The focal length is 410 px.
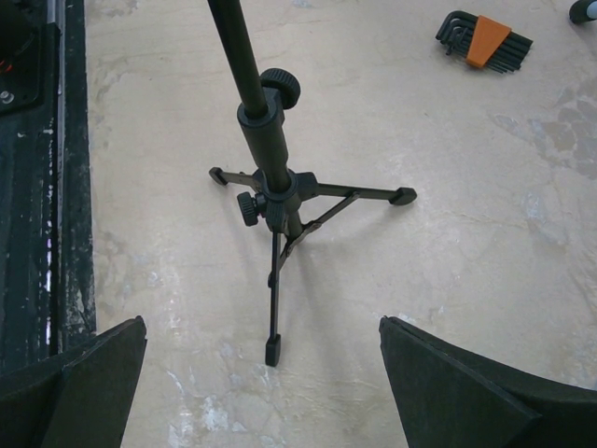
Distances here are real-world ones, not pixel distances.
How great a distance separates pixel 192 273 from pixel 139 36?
298mm

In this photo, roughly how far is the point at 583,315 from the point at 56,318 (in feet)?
1.307

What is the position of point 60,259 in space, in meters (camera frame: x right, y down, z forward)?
(-0.214, 0.031, 0.347)

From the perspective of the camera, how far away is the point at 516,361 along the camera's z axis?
10.91 inches

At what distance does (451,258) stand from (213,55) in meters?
0.310

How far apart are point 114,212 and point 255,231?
0.447ft

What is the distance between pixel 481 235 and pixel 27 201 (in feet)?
1.326

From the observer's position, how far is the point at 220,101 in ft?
1.299

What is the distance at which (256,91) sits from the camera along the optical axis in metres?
0.167

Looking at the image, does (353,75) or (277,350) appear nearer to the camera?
(277,350)

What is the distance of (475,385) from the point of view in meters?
0.083

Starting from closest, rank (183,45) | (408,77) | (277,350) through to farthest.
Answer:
1. (277,350)
2. (408,77)
3. (183,45)

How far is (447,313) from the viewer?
294 millimetres

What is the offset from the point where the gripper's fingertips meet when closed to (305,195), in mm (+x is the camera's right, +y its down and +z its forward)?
(17, -55, 108)

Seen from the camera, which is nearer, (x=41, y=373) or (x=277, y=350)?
(x=41, y=373)

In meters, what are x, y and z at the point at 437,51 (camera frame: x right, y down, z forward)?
(0.130, -0.161, 0.389)

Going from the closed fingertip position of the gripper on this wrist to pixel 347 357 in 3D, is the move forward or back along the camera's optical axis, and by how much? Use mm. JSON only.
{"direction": "forward", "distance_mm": 144}

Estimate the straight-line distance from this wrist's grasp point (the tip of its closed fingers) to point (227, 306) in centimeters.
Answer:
17.5

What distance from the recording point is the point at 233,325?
306mm

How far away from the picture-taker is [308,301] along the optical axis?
1.010 feet

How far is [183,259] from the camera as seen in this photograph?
1.093 ft

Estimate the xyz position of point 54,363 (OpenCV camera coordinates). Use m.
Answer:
(-0.058, 0.033, 0.090)

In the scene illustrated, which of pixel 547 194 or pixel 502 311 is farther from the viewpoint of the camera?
pixel 547 194

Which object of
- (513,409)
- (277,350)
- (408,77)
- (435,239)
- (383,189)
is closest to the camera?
(513,409)

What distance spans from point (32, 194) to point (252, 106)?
311 mm

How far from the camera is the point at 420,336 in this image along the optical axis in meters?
0.116

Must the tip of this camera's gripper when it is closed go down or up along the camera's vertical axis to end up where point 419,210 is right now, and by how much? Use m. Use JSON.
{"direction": "up", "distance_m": 0.048}
